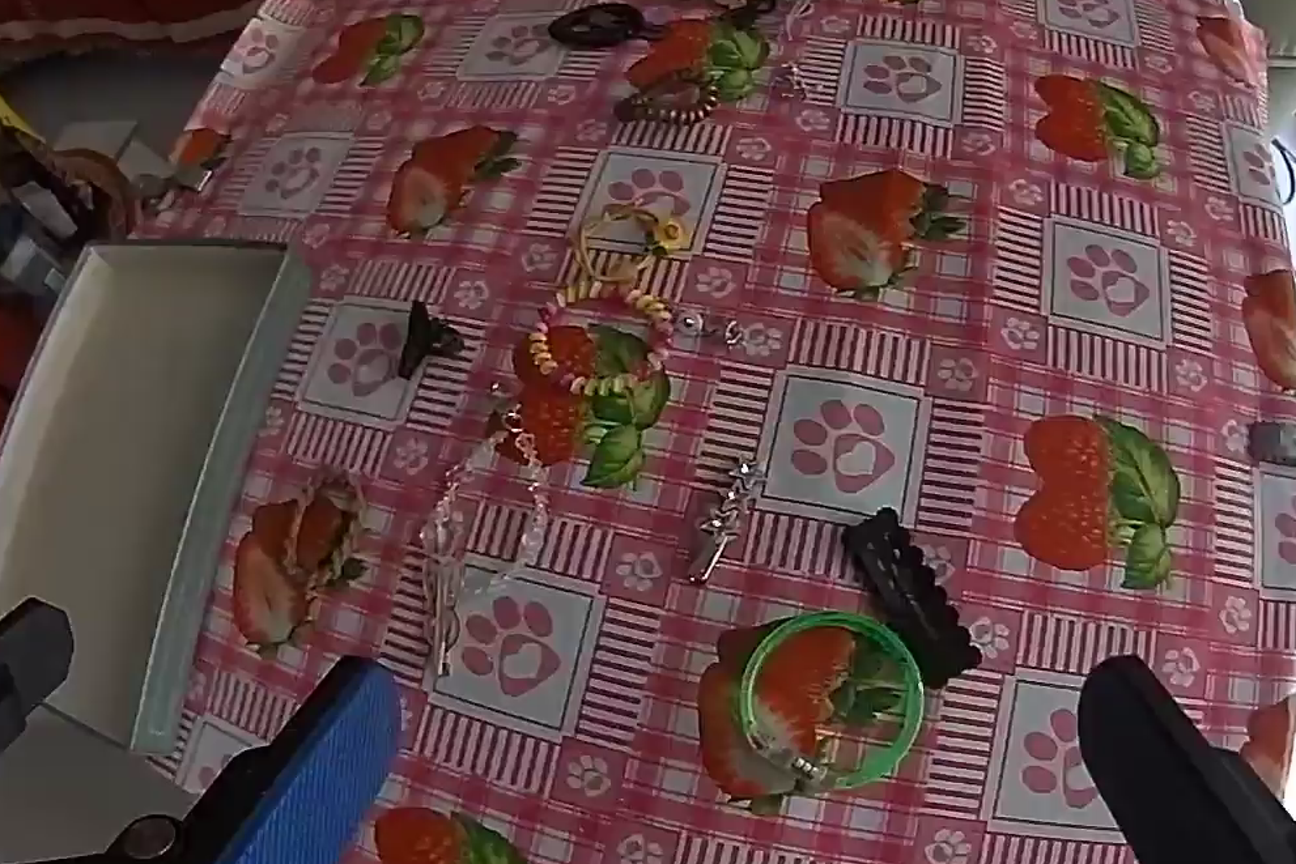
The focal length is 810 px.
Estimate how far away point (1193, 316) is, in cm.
38.3
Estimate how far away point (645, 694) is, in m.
0.332
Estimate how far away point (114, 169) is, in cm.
77.5
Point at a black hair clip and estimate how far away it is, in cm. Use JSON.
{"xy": [921, 614], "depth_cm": 33.1}
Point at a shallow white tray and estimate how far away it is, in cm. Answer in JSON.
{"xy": [114, 484], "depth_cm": 37.6}
